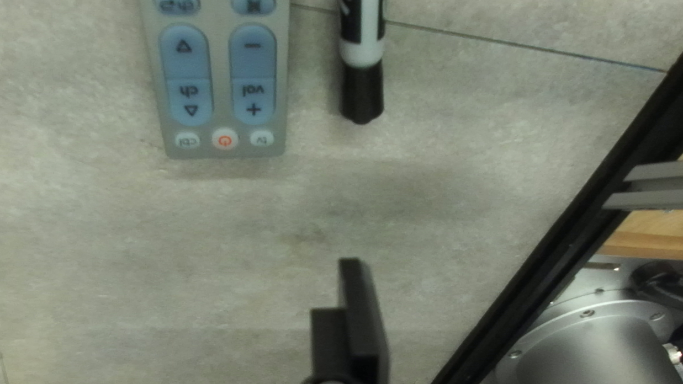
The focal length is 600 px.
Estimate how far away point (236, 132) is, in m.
0.226
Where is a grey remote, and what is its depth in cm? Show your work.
Pixel: (220, 88)
Edge pixels: (151, 62), (287, 62)
Apparent size = 287 - 151 = 136 px
Physical size ≈ 4.6 cm
Depth = focal length · physical size / apparent size = 600 · 4.6 / 136 = 20.3 cm
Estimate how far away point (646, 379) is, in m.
0.366
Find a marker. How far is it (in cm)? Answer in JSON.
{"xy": [363, 56], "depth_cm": 21.3}
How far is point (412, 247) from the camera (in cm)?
32.4
